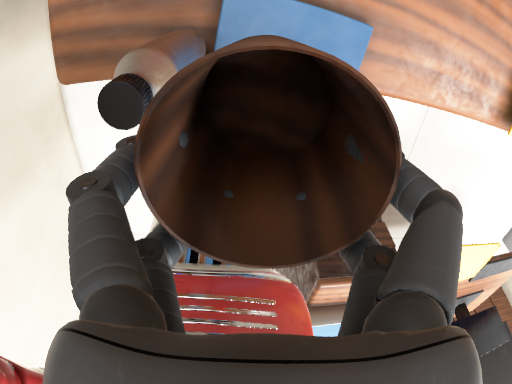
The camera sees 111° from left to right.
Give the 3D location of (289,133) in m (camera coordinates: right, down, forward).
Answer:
(0.021, -0.036, 0.160)

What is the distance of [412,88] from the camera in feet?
1.393

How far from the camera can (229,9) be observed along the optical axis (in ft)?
1.051

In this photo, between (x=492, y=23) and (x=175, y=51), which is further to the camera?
(x=492, y=23)

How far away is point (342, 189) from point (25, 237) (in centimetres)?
130.8

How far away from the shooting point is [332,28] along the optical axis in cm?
34.2

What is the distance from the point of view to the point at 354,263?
105mm

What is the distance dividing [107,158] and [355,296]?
108 millimetres

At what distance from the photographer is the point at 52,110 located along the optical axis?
3.285 ft

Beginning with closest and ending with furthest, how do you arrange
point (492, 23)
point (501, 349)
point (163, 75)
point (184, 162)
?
point (184, 162), point (163, 75), point (492, 23), point (501, 349)

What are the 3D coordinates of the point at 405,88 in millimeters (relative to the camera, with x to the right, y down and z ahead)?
(289, -200, 425)

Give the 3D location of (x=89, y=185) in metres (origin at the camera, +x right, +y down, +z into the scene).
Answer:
(-0.053, -0.002, 0.073)

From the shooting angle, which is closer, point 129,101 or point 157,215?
point 157,215

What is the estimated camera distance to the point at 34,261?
35.30 inches

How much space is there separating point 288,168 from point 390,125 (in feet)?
0.303

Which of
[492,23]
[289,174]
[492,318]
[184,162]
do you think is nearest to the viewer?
[184,162]

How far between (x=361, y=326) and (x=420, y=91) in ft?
1.706

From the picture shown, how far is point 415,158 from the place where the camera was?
144.3 cm

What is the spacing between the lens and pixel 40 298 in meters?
0.901

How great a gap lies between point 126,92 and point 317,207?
0.155 meters

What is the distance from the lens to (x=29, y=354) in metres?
0.718

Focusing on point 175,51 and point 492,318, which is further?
point 492,318

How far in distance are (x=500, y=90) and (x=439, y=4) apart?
0.290 m
